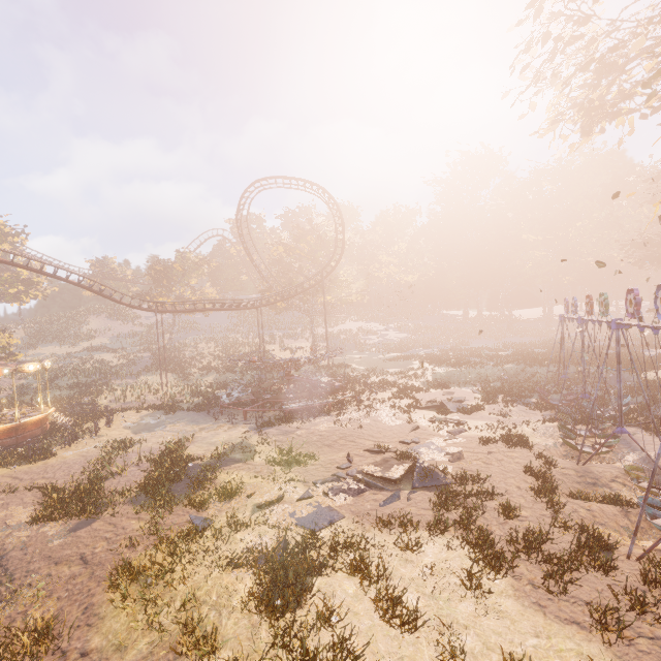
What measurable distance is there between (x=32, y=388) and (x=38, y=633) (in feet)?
126

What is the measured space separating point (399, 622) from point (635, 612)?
17.0 feet

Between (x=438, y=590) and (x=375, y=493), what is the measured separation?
4851 mm

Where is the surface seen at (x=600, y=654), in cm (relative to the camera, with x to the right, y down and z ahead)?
(537, 643, 657)

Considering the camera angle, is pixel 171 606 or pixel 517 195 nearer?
pixel 171 606

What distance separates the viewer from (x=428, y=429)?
65.3ft

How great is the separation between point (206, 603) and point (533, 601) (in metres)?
7.66

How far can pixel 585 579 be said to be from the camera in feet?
27.3

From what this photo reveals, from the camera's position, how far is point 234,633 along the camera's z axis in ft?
22.5

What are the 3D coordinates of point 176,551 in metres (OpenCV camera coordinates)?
(-4.54, 6.49, 9.73)

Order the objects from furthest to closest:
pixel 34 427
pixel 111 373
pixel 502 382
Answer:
pixel 111 373 → pixel 502 382 → pixel 34 427

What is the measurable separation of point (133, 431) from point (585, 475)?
84.8 feet

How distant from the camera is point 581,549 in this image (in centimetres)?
937

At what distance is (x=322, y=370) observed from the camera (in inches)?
1564

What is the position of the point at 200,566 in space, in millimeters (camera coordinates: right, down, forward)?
(-3490, 6354, 8898)

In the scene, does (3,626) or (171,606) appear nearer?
(171,606)

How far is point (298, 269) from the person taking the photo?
4878cm

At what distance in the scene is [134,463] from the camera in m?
17.0

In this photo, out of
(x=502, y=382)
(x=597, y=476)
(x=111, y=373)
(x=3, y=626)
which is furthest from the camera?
(x=111, y=373)

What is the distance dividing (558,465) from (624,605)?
24.9ft

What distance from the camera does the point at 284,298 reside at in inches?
1522

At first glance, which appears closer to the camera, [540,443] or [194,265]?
[540,443]

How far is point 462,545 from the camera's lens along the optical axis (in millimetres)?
9836
